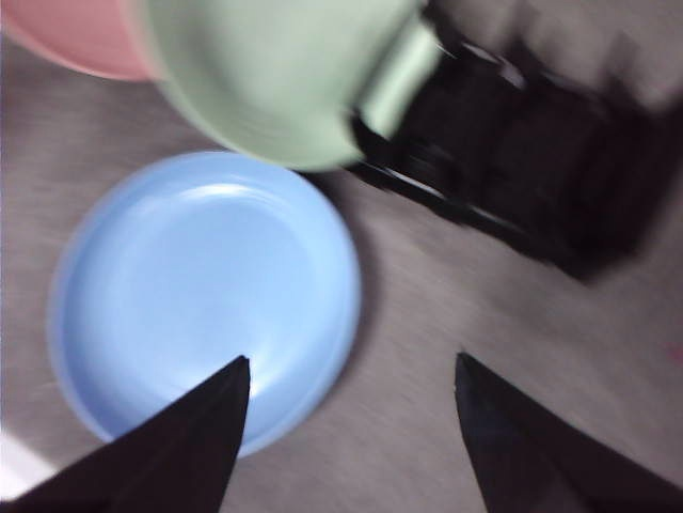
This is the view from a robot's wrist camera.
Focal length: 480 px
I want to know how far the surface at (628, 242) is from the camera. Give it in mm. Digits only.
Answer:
228
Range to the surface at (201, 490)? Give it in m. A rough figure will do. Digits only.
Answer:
0.09
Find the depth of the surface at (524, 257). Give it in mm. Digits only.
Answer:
309
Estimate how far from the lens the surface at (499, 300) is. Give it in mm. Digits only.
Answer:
306
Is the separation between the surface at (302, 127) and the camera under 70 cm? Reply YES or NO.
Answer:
YES
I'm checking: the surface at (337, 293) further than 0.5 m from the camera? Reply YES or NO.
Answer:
NO
